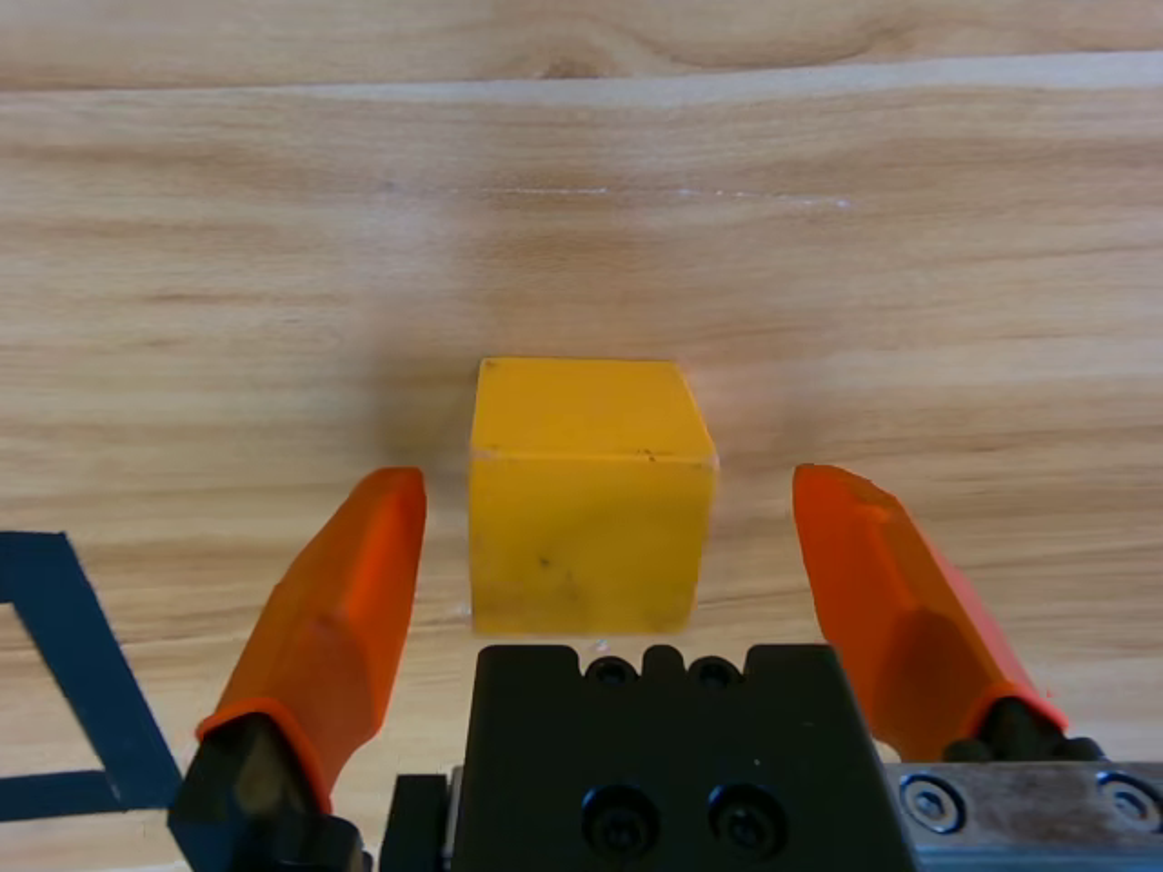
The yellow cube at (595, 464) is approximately 39mm in width.
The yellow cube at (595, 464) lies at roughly 114mm from the camera.
